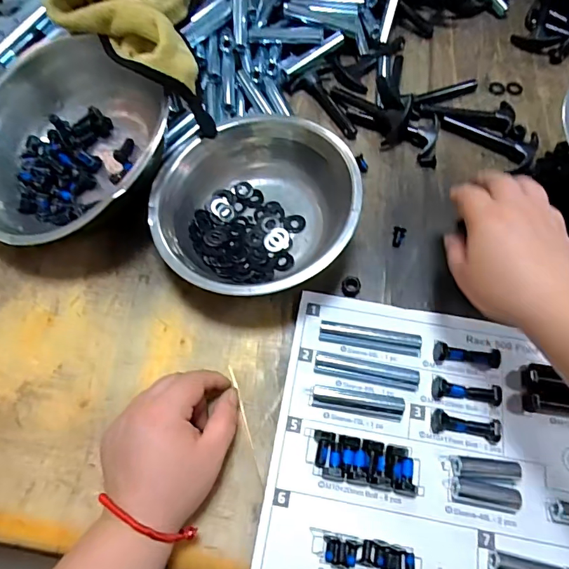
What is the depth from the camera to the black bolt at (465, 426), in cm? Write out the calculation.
Opposite edges: (430, 420), (501, 432)
True size parallel to the image plane ≈ 5.8 cm
Size in pixels = sqrt((501 - 430)^2 + (432 - 420)^2) = 72 px
Focal length ≈ 440 px
Distance from the camera = focal length * true size / size in pixels = 440 * 5.8 / 72 = 35.4 cm
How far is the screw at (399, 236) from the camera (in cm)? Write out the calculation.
Opposite edges: (400, 226), (397, 247)
True size parallel to the image plane ≈ 2.1 cm
Size in pixels = sqrt((400 - 397)^2 + (247 - 226)^2) = 21 px
Distance from the camera = focal length * true size / size in pixels = 440 * 2.1 / 21 = 44.0 cm
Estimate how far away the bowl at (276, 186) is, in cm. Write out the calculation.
Opposite edges: (147, 206), (361, 206)
True size parallel to the image plane ≈ 19.9 cm
Size in pixels = 361 - 147 = 214 px
Distance from the camera = focal length * true size / size in pixels = 440 * 19.9 / 214 = 40.9 cm
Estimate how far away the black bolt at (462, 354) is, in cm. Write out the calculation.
Opposite edges: (432, 352), (501, 358)
True size parallel to the image plane ≈ 5.9 cm
Size in pixels = sqrt((501 - 432)^2 + (358 - 352)^2) = 69 px
Distance from the camera = focal length * true size / size in pixels = 440 * 5.9 / 69 = 37.6 cm
